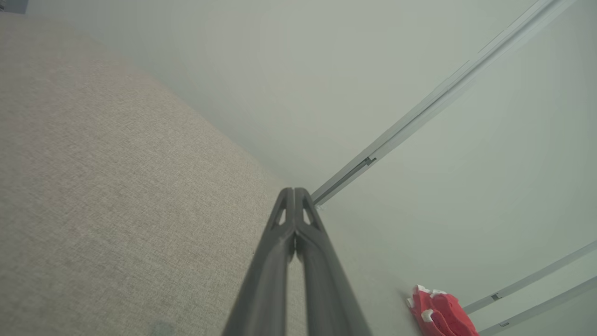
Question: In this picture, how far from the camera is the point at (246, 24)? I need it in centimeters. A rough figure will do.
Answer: 56 cm.

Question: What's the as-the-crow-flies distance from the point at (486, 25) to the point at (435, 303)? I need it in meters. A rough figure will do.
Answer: 0.70 m.

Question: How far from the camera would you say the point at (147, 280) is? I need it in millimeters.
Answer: 156 mm.

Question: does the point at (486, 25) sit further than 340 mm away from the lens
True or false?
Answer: True.

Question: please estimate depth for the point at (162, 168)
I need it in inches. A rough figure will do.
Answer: 9 in.

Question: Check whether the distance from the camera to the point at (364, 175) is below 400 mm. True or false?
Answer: False.

